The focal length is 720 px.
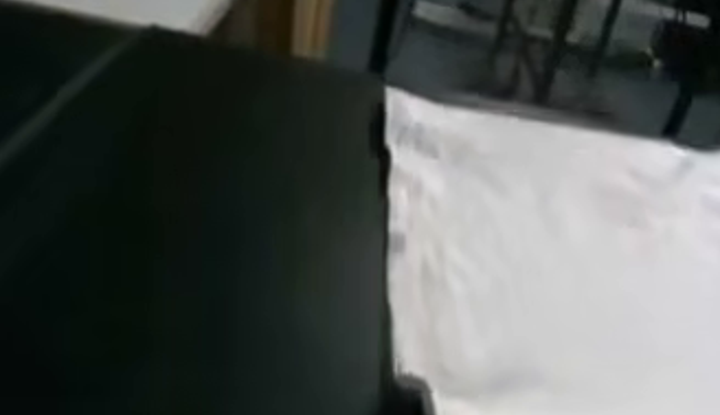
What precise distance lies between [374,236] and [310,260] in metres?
0.05

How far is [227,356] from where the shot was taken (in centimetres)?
33.1

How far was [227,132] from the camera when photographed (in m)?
0.52

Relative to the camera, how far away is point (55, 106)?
0.50 meters

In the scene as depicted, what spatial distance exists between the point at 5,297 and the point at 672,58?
4050mm

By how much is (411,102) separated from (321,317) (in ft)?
0.94

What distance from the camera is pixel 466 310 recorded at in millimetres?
386

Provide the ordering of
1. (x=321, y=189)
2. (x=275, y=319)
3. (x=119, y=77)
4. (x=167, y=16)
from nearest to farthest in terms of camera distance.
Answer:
(x=275, y=319), (x=321, y=189), (x=119, y=77), (x=167, y=16)

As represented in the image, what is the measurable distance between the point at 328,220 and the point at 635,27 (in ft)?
13.04

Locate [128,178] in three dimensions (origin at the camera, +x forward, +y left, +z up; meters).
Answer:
(0.443, 0.137, 0.016)

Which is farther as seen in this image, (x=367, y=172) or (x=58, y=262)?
(x=367, y=172)

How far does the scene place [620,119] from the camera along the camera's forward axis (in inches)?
119.57

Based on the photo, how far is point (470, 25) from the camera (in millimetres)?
3760

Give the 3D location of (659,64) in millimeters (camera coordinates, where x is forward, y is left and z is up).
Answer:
(3820, -1603, 758)

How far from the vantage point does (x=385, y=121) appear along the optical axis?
22.55 inches

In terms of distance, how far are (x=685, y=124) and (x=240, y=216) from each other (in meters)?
3.11

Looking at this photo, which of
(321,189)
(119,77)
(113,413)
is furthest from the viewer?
(119,77)

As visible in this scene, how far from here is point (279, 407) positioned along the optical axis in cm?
31.2

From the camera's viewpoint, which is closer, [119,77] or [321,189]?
[321,189]

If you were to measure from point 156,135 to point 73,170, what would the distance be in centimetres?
6.9

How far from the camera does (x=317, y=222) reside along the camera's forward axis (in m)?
0.44

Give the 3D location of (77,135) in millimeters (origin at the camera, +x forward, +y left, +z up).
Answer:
(477, 179, 45)

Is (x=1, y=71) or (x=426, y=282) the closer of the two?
(x=426, y=282)
